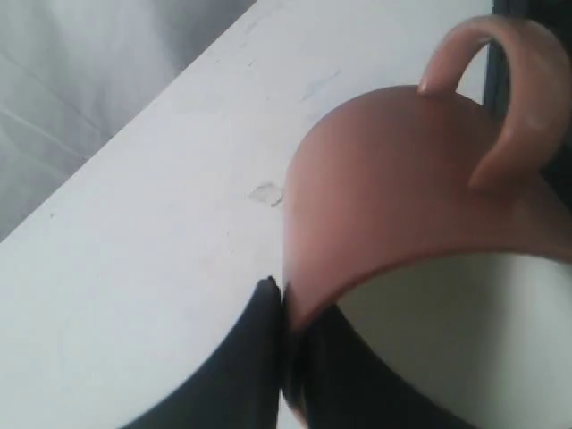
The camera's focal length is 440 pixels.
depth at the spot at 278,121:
48.7 centimetres
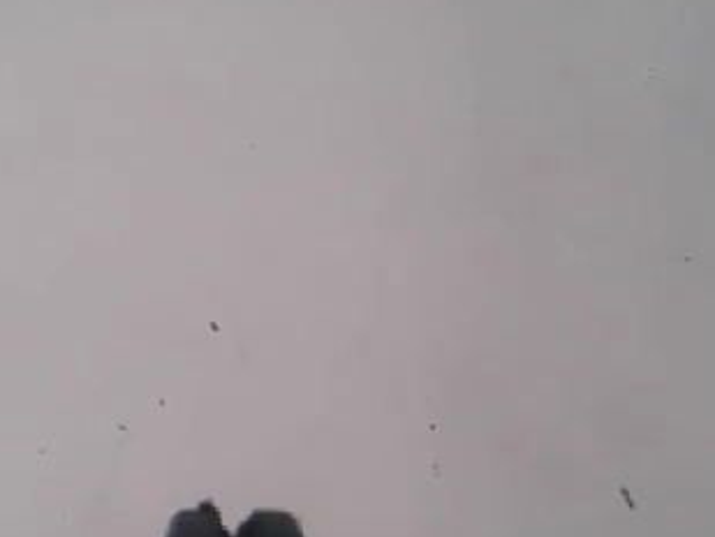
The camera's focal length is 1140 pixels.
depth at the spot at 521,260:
39.8 centimetres
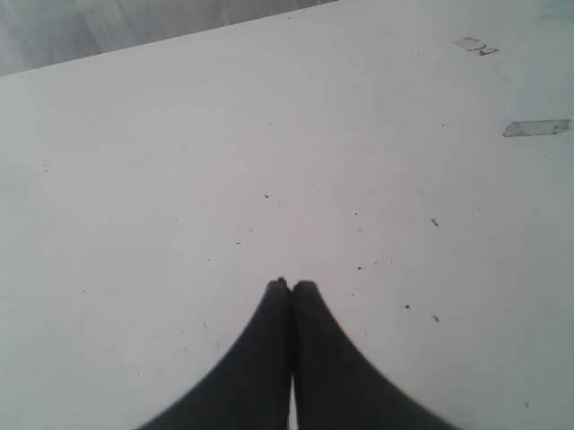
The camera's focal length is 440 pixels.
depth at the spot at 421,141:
37.2 centimetres
